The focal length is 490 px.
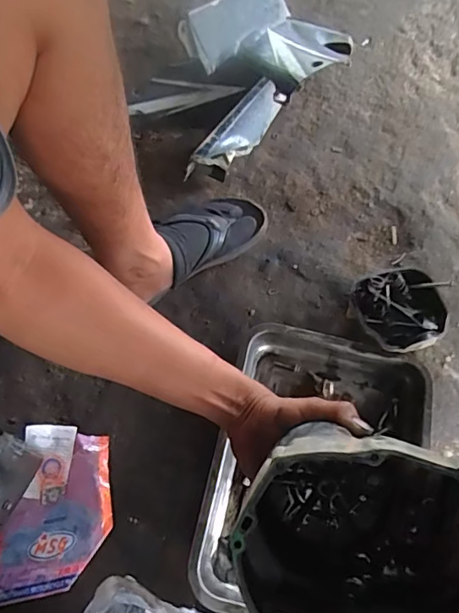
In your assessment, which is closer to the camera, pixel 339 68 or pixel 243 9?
pixel 243 9

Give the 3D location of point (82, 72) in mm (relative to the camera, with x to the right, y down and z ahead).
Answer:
(-108, -173, 362)

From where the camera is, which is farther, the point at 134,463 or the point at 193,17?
the point at 193,17

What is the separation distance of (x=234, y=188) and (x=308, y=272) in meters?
0.199

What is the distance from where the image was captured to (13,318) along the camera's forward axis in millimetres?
401

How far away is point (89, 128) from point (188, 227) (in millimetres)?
319

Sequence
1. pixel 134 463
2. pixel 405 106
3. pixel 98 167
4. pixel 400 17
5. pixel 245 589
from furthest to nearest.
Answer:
pixel 400 17 > pixel 405 106 > pixel 134 463 > pixel 98 167 > pixel 245 589

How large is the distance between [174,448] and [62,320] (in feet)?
0.996

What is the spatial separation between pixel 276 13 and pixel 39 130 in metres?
0.653

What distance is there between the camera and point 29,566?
581mm

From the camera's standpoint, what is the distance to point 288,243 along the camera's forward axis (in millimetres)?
791

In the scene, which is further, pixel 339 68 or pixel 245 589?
pixel 339 68

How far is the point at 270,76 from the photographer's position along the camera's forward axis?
0.769 m

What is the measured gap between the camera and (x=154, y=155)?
33.88 inches

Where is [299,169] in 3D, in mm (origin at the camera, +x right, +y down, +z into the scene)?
(122, -237, 850)

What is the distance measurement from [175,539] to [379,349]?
0.363 m

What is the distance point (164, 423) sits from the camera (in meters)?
0.665

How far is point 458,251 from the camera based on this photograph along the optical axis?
2.591ft

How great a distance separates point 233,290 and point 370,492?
1.224 ft

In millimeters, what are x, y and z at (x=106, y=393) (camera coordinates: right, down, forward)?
(-172, 122, 685)

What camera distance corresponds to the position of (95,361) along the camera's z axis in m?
0.447

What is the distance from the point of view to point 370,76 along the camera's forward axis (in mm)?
928

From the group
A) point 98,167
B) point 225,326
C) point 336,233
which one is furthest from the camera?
point 336,233
